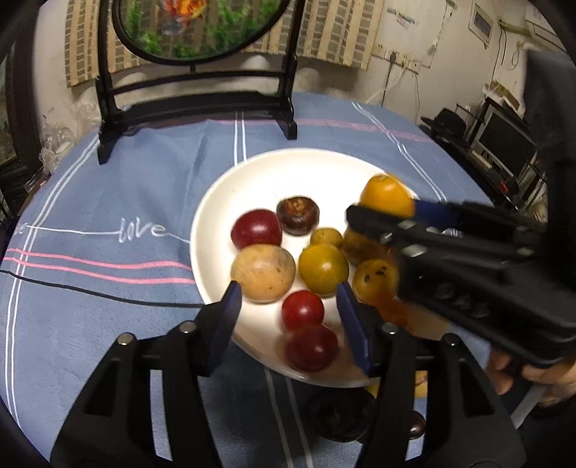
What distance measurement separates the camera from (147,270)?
6.35 inches

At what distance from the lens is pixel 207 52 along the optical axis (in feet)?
0.859

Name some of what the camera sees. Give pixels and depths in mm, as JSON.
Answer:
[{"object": "white plate", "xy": [223, 201], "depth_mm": 202}, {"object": "bench cloth", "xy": [107, 201], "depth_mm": 205}]

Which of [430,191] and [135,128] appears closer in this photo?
[430,191]

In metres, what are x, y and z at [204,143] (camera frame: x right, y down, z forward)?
(-0.129, -0.131, 0.306)

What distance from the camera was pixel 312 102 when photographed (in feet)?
1.565

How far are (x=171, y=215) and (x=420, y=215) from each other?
222 mm

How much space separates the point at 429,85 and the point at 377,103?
422 millimetres

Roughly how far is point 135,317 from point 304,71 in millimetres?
1088

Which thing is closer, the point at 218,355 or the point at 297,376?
the point at 218,355

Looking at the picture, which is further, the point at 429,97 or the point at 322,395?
the point at 429,97

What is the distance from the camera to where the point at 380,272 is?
0.495 ft

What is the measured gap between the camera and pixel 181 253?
175 millimetres

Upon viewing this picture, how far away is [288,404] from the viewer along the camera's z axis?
0.117m

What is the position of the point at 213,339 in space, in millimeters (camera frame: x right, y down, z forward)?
(-28, 42, 72)

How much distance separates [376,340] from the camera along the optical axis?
72mm

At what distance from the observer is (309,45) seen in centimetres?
70.5

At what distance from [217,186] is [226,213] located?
0.027 m
